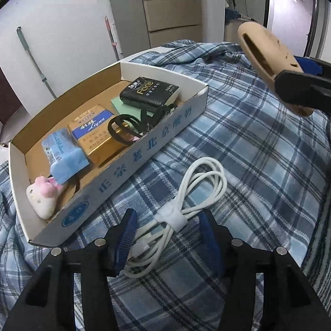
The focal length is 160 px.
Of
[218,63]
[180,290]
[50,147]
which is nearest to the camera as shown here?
[180,290]

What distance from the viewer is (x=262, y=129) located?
0.562ft

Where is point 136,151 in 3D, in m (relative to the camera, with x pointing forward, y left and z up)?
(0.128, 0.024, 0.011)

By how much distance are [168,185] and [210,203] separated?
1.63 inches

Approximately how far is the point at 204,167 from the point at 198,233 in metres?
0.06

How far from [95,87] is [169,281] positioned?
0.958 ft

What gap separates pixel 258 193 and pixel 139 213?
0.11 meters

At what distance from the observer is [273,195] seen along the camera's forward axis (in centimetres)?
12.5

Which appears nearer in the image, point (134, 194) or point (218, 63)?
point (134, 194)

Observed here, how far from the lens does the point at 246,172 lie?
0.468ft

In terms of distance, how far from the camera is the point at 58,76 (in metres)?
0.86

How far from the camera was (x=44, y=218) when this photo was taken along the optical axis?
114 millimetres

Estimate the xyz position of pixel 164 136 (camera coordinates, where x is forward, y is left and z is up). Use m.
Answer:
(0.152, 0.001, 0.028)

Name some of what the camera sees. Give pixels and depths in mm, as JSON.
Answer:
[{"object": "shallow cardboard box", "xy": [143, 150], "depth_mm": 137}, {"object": "blue plaid shirt", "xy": [257, 132], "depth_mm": 169}, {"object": "black tissue pack", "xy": [149, 93], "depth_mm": 177}, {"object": "blue packet", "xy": [66, 155], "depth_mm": 132}, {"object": "gold packet", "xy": [94, 132], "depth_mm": 156}, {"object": "small white-and-pink plush toy", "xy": [43, 196], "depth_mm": 116}]

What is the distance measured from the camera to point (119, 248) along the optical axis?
3.02 inches

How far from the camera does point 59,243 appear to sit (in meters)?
0.10

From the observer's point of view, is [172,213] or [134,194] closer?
[172,213]

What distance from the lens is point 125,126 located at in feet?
0.50
